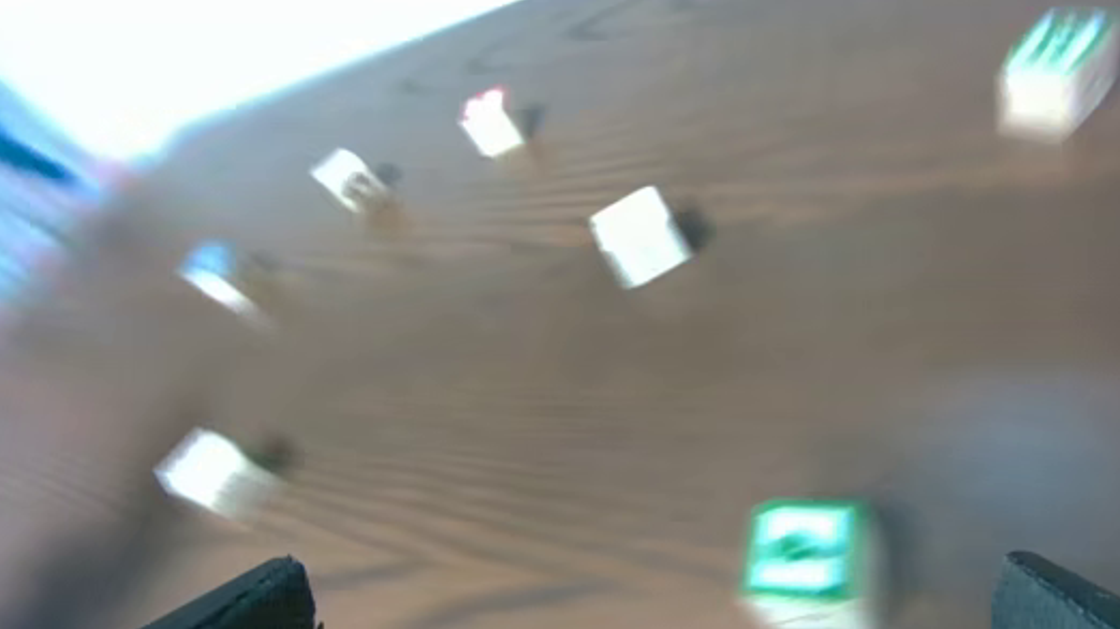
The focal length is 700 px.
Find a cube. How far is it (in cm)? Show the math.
Pixel: (636, 230)
Edge pixels: (619, 200), (659, 276)
Size in the image = √((659 - 619)² + (276 - 200)²) = 86 px
Real size ≈ 4.0 cm
Depth = focal length · real size / size in the image = 700 · 4.0 / 86 = 32.6 cm
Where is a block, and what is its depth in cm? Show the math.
Pixel: (1060, 69)
Edge pixels: (1000, 75), (1114, 75)
Size in the image = 1114 - 1000 = 114 px
Real size ≈ 4.4 cm
Depth = focal length · real size / size in the image = 700 · 4.4 / 114 = 27.0 cm
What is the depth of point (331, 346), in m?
0.420
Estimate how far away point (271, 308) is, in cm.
48.1
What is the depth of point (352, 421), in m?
0.369
